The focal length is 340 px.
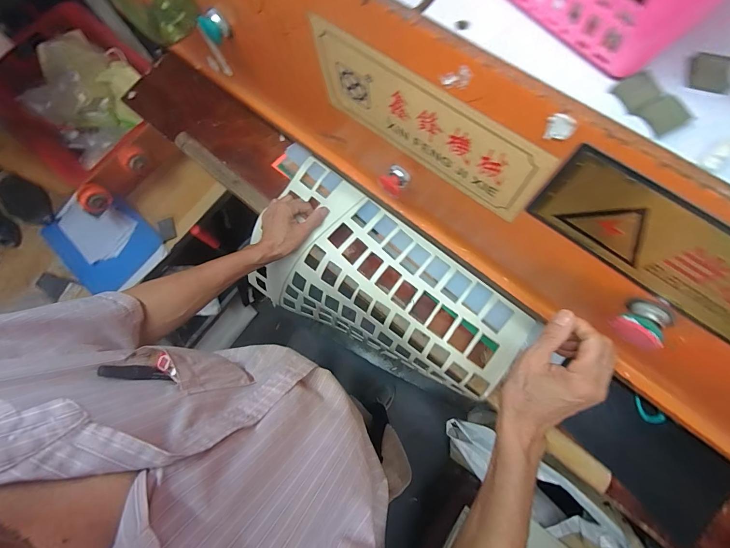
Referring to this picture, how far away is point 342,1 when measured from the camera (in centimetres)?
28.9

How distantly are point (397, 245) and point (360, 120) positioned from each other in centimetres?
22.9

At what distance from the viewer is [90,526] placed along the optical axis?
0.174m

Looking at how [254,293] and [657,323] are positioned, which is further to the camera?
[254,293]

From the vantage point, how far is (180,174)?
98.3 centimetres

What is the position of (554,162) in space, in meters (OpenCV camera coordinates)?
(0.148, -0.087, 0.266)

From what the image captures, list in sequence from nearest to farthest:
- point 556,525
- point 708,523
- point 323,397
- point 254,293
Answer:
1. point 323,397
2. point 708,523
3. point 556,525
4. point 254,293

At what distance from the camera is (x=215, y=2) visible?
17.95 inches

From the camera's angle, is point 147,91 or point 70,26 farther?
point 70,26

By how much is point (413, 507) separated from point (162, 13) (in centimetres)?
154.6

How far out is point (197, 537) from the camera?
0.201 metres

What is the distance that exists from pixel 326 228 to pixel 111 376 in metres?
0.387

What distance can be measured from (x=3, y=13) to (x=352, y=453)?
1644 millimetres

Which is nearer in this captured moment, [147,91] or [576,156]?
[576,156]

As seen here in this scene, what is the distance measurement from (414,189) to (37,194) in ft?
3.774

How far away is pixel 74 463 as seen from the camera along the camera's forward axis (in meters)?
0.188

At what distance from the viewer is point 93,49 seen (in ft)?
3.242

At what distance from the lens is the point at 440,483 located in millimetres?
1283

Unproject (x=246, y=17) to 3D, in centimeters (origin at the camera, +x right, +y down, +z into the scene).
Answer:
(-14.9, -32.3, 42.9)

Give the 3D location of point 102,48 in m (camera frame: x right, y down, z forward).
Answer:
(-0.765, -0.657, 0.991)

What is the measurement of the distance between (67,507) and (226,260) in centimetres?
40.3

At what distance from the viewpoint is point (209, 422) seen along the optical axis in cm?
28.0

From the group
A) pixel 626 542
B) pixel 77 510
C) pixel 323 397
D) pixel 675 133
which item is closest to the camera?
pixel 77 510
